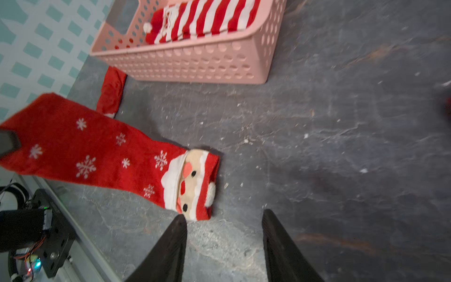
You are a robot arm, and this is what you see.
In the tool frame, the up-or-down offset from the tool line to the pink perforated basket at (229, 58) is 8.3 cm up.
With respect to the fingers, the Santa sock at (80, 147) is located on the left.
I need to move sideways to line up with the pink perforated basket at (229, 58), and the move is 0.6 cm to the right.
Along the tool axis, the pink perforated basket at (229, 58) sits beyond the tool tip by 12.2 cm.
